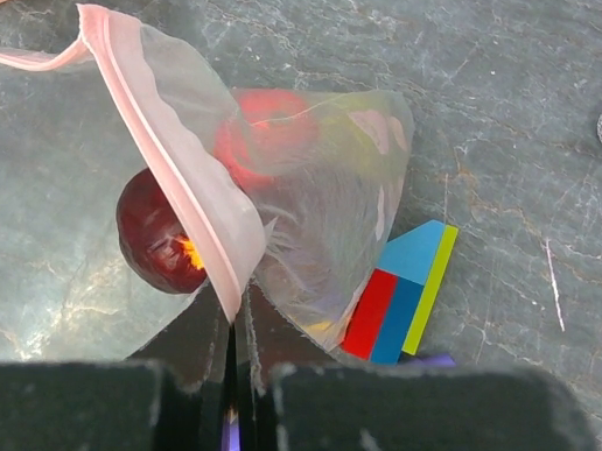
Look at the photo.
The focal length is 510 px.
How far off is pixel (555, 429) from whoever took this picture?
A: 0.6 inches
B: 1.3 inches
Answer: B
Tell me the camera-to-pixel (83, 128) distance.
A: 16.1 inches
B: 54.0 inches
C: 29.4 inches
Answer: A
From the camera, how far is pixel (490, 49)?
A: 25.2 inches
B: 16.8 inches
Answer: B
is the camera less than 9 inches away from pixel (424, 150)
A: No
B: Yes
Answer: A
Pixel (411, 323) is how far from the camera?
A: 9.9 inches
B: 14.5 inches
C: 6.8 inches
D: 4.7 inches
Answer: B
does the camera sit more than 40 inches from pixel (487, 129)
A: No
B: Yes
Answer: A
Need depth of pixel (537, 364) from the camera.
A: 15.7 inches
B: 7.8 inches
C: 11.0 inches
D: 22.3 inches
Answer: A
